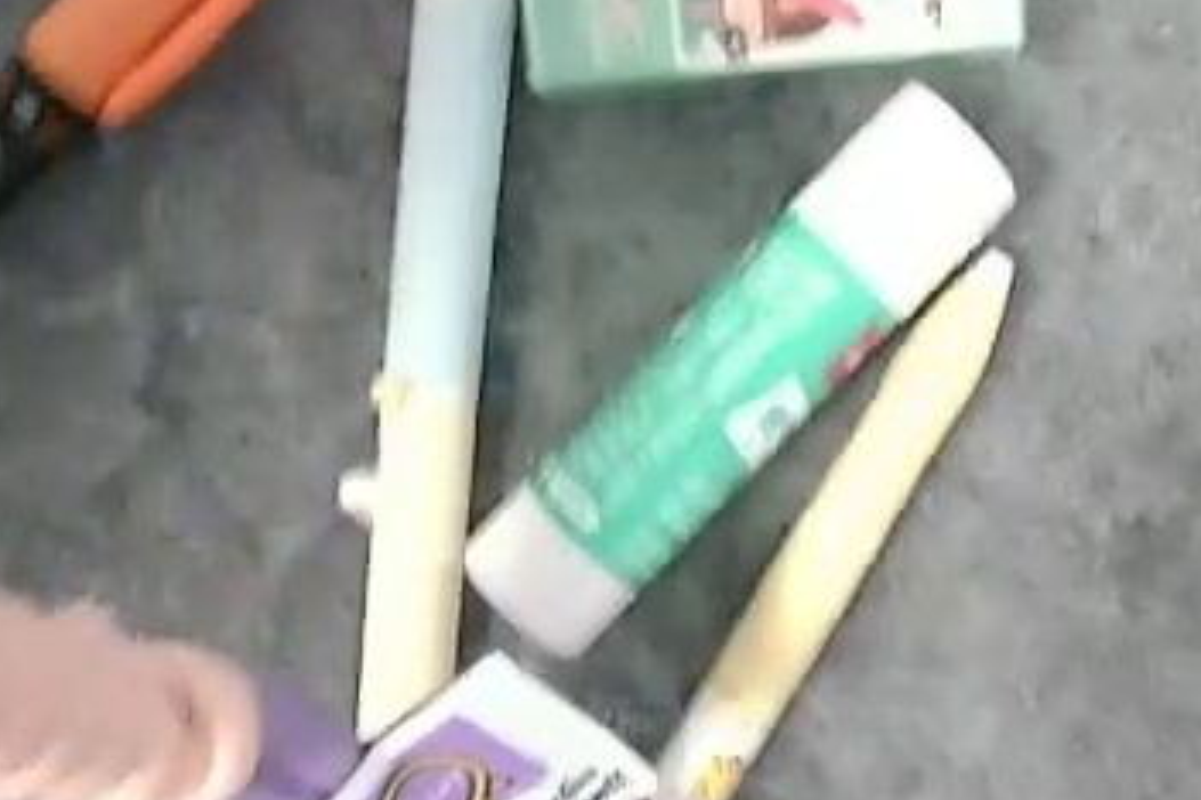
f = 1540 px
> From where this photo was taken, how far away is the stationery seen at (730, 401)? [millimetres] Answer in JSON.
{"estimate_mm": 188}
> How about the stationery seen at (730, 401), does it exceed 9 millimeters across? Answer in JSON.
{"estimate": true}
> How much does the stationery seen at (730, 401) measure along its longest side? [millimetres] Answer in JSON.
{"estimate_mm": 83}
